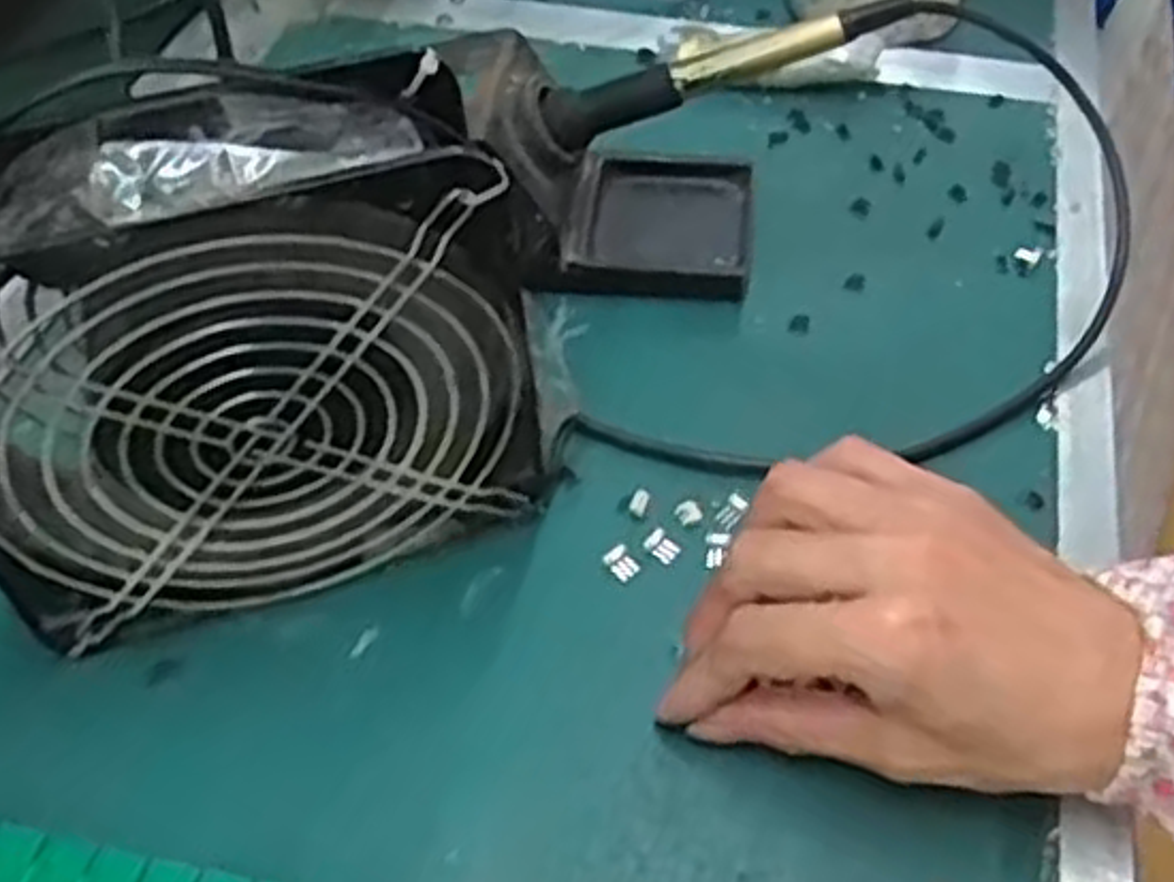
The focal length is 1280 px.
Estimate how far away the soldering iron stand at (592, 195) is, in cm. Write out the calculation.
Edge pixels: (436, 51), (752, 234)
Physical size ≈ 13.8 cm
Size in the image = √((752 - 436)² + (234 - 51)²) = 365 px
Distance = focal length · physical size / size in the image = 1280 · 13.8 / 365 = 48.4 cm
